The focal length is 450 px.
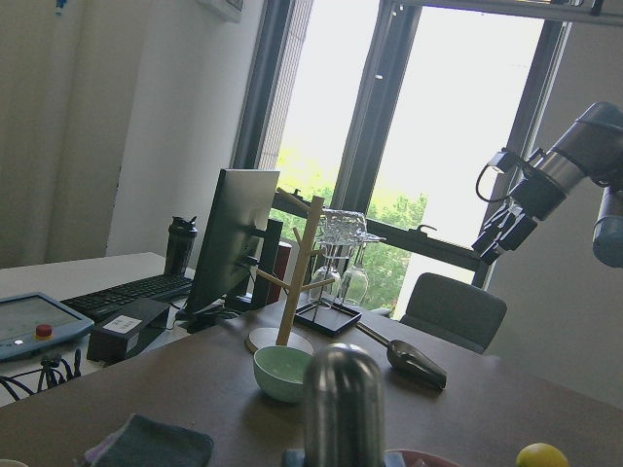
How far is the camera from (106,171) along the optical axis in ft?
7.371

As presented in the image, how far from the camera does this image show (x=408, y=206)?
278.6cm

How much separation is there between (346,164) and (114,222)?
1.379 meters

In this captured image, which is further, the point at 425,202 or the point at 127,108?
the point at 425,202

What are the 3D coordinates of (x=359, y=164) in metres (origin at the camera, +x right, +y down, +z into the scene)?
(0.297, -0.444, 2.821)

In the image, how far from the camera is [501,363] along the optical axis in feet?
4.080

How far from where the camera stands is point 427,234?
9.019ft

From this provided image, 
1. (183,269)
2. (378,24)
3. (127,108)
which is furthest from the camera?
(127,108)

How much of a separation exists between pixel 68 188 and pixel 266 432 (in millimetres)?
2101

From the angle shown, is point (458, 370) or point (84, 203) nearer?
point (458, 370)

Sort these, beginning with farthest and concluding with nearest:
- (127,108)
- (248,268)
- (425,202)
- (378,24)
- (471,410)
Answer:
(425,202) > (127,108) > (378,24) > (248,268) > (471,410)

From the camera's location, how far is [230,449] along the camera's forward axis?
0.629 meters

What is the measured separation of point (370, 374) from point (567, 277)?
2.291 m

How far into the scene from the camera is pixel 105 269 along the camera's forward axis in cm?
145.2

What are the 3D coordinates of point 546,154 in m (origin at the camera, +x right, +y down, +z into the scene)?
(0.405, -0.142, 0.781)

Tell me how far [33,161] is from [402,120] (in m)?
2.032

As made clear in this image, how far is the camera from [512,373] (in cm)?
119.6

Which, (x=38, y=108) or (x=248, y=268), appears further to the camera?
(x=38, y=108)

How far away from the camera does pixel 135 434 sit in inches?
23.25

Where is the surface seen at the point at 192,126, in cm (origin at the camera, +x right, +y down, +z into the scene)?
(-69.2, -63.1, 261.7)

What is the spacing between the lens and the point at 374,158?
9.168 ft

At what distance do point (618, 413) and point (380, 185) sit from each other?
6.313 feet

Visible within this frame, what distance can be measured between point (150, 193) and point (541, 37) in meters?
2.241
